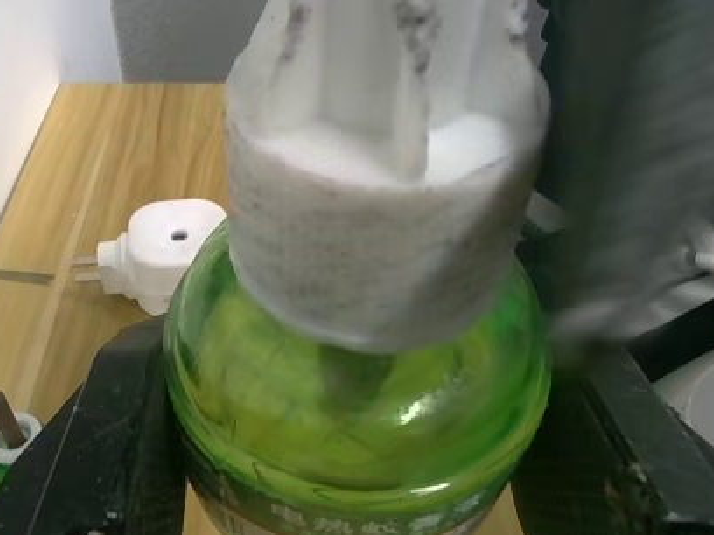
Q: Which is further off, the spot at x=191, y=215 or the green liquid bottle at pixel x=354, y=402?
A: The spot at x=191, y=215
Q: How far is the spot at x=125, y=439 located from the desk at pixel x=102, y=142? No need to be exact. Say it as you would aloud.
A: Four hundred seventy-four millimetres
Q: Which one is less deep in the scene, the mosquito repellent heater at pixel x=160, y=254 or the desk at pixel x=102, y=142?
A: The mosquito repellent heater
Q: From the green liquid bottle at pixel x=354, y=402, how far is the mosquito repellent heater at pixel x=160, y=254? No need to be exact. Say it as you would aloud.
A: Three hundred sixteen millimetres
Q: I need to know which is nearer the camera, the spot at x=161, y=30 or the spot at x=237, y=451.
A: The spot at x=237, y=451
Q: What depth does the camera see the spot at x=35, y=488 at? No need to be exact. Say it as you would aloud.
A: Fifty-eight millimetres
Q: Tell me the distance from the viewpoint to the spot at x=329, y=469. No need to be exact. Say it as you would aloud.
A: Sixty-one millimetres
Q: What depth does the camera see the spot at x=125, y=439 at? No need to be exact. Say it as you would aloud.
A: Sixty-one millimetres
